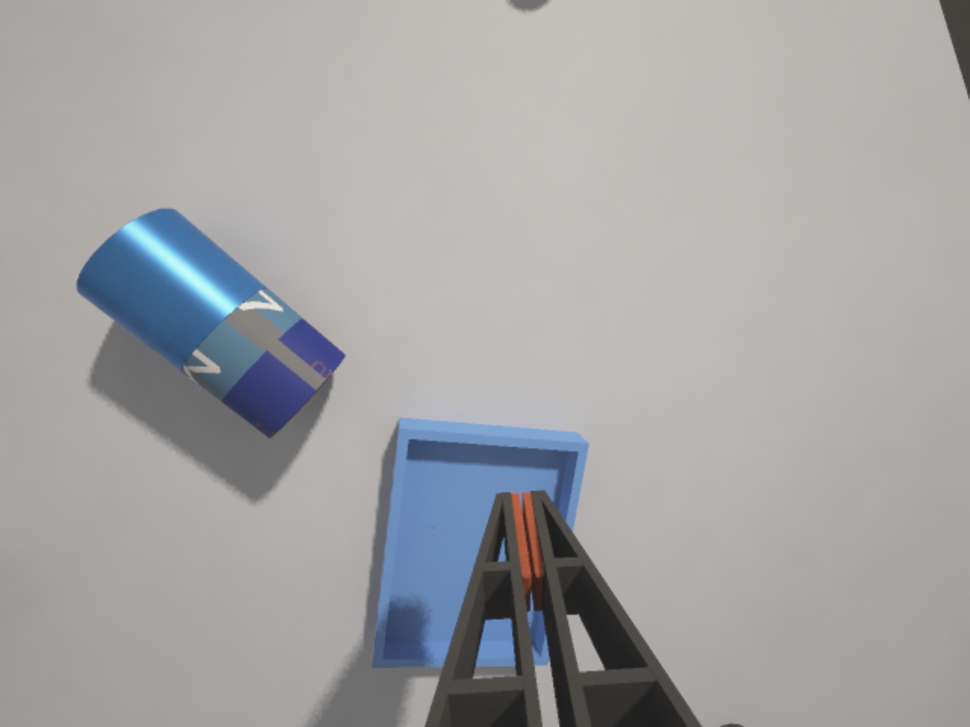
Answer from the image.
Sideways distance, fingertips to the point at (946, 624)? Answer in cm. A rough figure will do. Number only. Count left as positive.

-22

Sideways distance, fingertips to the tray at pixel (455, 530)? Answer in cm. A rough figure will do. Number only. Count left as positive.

2

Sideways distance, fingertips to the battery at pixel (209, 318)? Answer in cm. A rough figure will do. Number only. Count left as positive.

8

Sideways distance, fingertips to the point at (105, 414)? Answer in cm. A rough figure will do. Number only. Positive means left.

13

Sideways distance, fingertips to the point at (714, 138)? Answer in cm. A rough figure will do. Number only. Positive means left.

-8

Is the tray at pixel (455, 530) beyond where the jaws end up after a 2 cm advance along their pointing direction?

Yes

